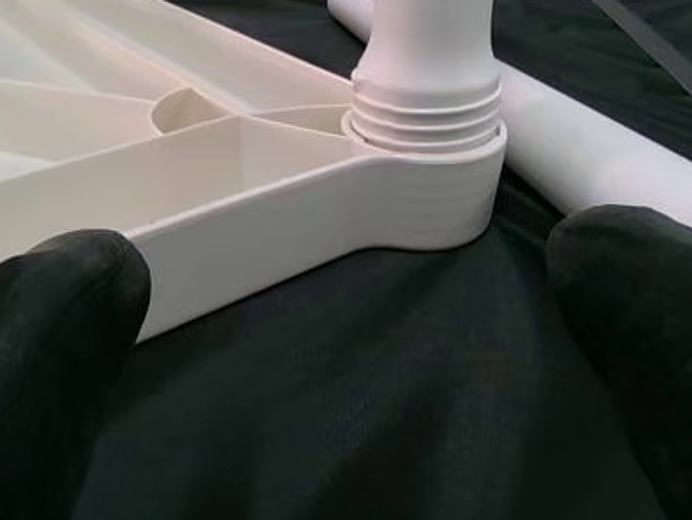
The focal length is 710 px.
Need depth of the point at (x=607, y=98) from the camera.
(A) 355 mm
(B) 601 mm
(A) 355 mm
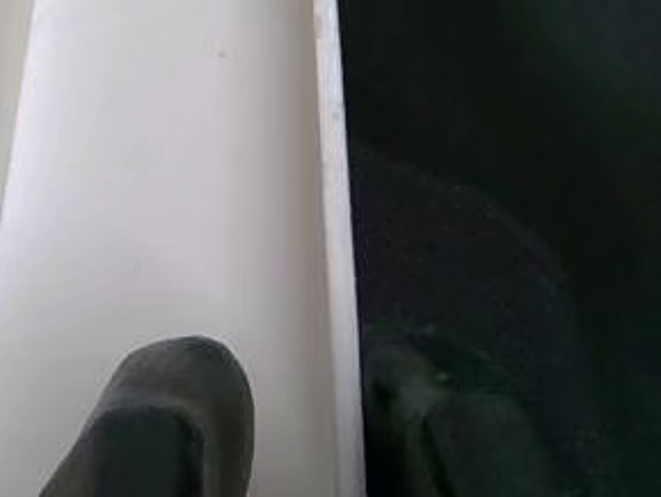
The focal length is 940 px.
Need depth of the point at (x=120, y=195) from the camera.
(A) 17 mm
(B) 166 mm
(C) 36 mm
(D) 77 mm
(B) 166 mm
